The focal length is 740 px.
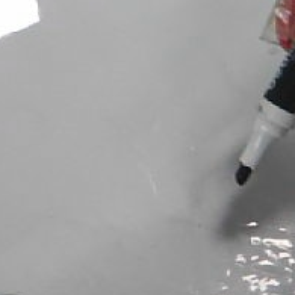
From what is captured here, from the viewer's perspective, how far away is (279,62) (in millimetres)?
329

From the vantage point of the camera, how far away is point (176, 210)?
0.276m

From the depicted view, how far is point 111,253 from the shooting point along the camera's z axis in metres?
0.259

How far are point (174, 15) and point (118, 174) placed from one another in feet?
0.265

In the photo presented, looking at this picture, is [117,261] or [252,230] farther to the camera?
[252,230]

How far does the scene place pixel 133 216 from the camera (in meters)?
0.268

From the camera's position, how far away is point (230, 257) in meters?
0.278

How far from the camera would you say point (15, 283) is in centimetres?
24.1

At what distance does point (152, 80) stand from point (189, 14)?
4.2 cm

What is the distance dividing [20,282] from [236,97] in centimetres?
12.2

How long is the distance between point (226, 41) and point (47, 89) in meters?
0.088

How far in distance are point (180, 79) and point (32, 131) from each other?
6.9 cm

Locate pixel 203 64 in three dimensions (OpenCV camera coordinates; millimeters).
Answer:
(23, -35, 310)

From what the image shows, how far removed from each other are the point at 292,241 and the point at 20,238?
109 mm

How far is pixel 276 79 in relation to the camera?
0.797 feet

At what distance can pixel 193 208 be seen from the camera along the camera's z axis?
0.280 meters

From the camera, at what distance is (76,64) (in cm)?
28.4

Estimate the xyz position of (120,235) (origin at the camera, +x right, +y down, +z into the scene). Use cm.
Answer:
(-0.9, 3.1, 26.3)

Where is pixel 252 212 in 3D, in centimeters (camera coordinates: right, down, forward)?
(4.1, 2.6, 29.1)
